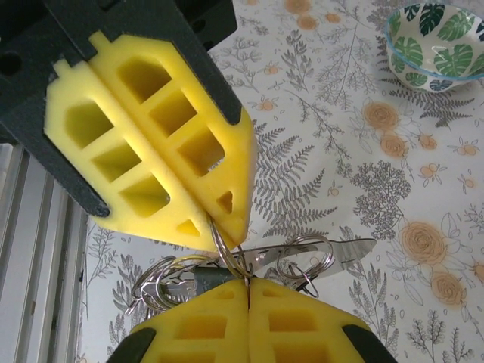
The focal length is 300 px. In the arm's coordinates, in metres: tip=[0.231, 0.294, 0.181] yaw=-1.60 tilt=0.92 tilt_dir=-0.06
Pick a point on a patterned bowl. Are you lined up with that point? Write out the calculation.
Patterned bowl: at (437, 38)
Spot straight below the gripper: (240, 318)
Gap right in the picture ≈ 0.245 m
Gap up in the picture ≈ 0.306 m
Picture right, in the arm's axes = (cos(yaw), sin(yaw)) = (cos(-1.60), sin(-1.60)) = (-0.029, -1.000)
Picture up, in the arm's axes = (-sin(yaw), cos(yaw)) = (1.000, -0.029)
Move = gap right * picture right + gap up * picture up = 0.245 * (-0.029, -1.000) + 0.306 * (1.000, -0.029) = (0.299, -0.254) m
Goal = tip + move = (0.231, 0.294) + (0.299, -0.254) = (0.530, 0.040) m
Length of the move = sqrt(0.299^2 + (-0.254)^2) = 0.392 m
Lined up (within 0.02 m)? 0.392 >= 0.02, so no
